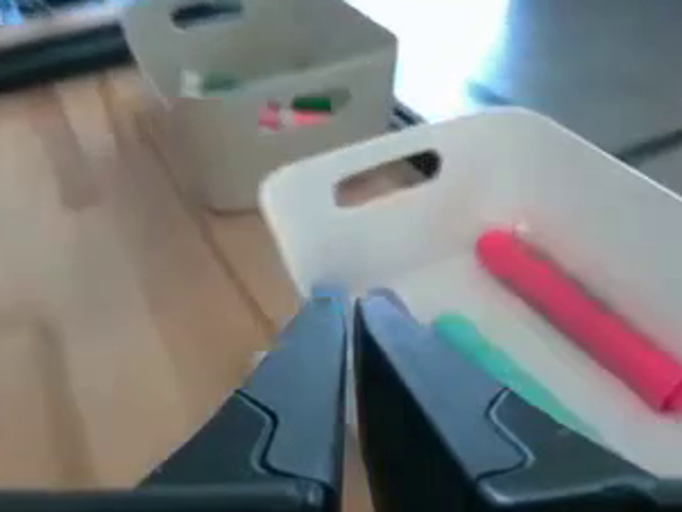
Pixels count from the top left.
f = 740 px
* **nearer the camera, point column 640, row 220 or point column 465, row 241:** point column 640, row 220
* **point column 359, row 229 z distance from camera (inches):** 13.8
* **point column 254, row 64 distance from lens (inches):** 22.3
* **depth of point column 277, row 41 (inches):** 22.2
* **point column 297, row 390 distance from viewpoint (inches):** 3.0
* **d(point column 277, row 41, point column 640, row 220) (inches):** 13.6
